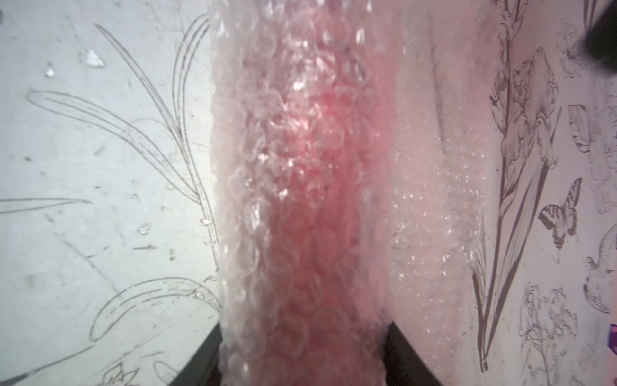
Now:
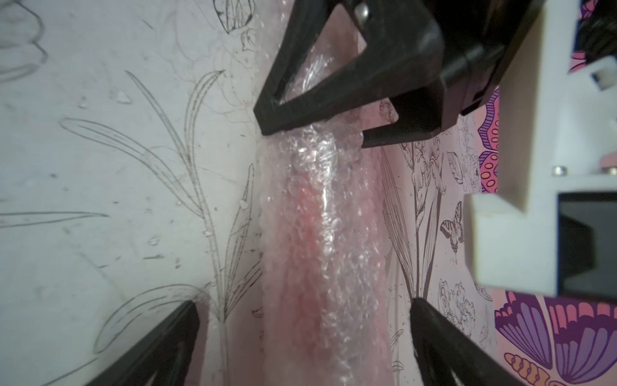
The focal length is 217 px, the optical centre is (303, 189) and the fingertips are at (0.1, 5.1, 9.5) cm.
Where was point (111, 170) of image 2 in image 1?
[89, 151]
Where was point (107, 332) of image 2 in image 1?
[101, 322]
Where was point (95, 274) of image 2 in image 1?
[84, 264]
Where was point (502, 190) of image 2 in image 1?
out of view
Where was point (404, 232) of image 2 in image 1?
[479, 221]
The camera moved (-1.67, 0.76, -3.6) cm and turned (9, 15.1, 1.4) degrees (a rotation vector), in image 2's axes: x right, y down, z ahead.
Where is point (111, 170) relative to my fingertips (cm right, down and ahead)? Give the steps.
Same point in image 1: (89, 151)
Lens distortion: small
Without the rotation = (89, 151) rotated by (-9, -15.1, -1.4) degrees = (-63, 185)
Disparity in x = -63 - 111 = -174 px
Pixels from centre = -63 - 303 = -366 px
Depth = (focal length * move right - pixels from centre * move ahead) / disparity = (217 * (-1.67) - (-366) * (-3.6)) / (-174) = (-362.39 - 1317.6) / (-174) = -1679.99 / (-174) = 9.7 cm
Right of the camera = (x - centre x) * depth / focal length = (111 - 303) * 9.7 / 217 = -8.6 cm
Down from the camera = (y - centre y) * depth / focal length = (170 - 189) * 9.7 / 217 = -0.8 cm
Offset = (right, down, depth) - fingertips = (-8.6, -0.8, 9.7) - (0.1, 5.1, 9.5) = (-8.7, -5.9, 0.2) cm
Between the fingers? no
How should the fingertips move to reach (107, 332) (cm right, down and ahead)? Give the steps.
Same point in image 1: (101, 322)
Lens distortion: small
Without the rotation = (101, 322) rotated by (-9, -15.1, -1.4) degrees = (-94, 458)
Disparity in x = -94 - 107 = -201 px
Pixels from centre = -94 - 303 = -397 px
Depth = (focal length * move right - pixels from centre * move ahead) / disparity = (217 * (-1.67) - (-397) * (-3.6)) / (-201) = (-362.39 - 1429.2) / (-201) = -1791.59 / (-201) = 8.9 cm
Right of the camera: about -8.1 cm
Down from the camera: about 5.5 cm
Offset = (right, down, depth) - fingertips = (-8.1, 5.5, 8.9) - (0.1, 5.1, 9.5) = (-8.2, 0.4, -0.6) cm
Between the fingers? no
